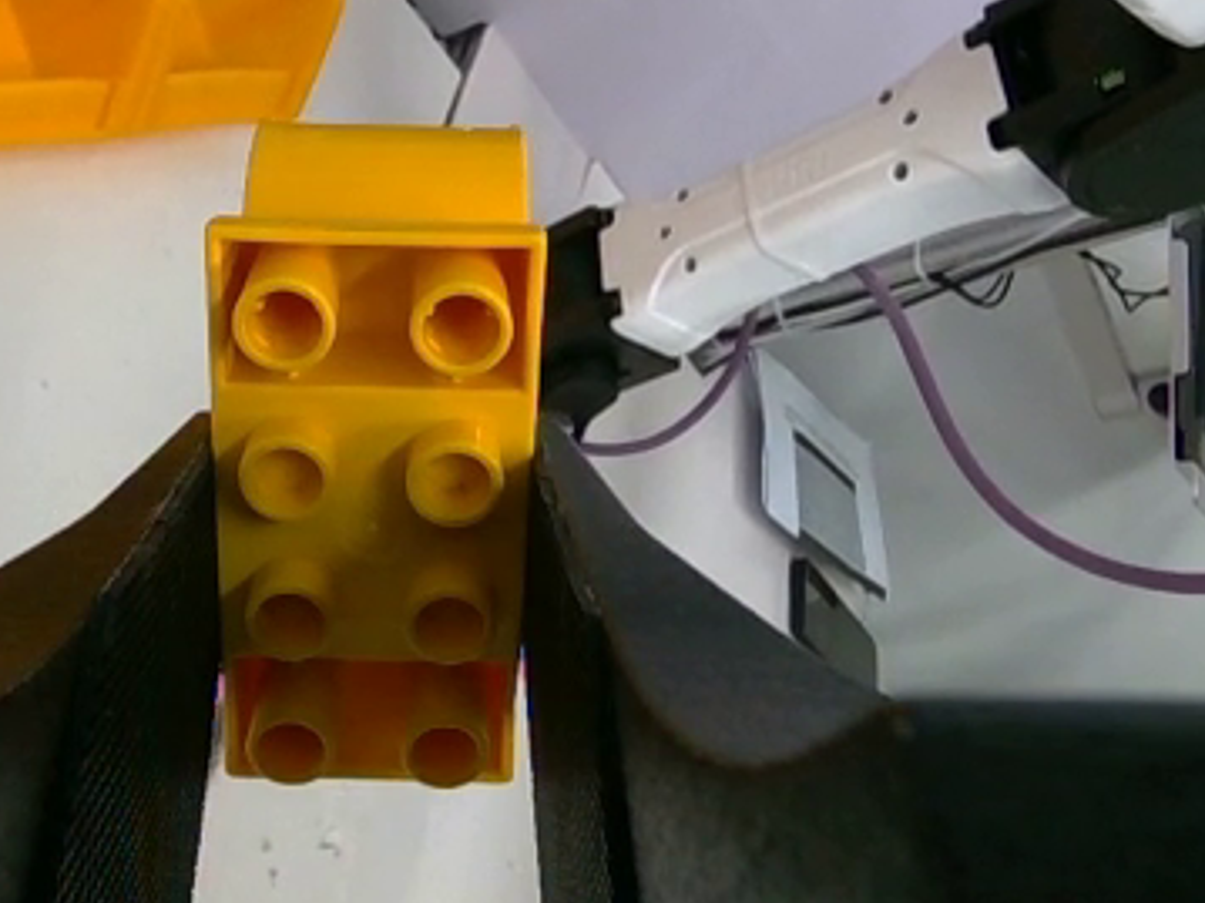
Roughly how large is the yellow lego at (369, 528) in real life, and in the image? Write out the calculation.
True span ~ 6.9 cm
Opposite edges: (365, 775), (378, 128)
Span in the image = sqrt((378 - 365)**2 + (775 - 128)**2) = 647 px
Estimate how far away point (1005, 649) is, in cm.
138.3
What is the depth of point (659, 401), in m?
0.935
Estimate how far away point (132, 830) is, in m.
0.092
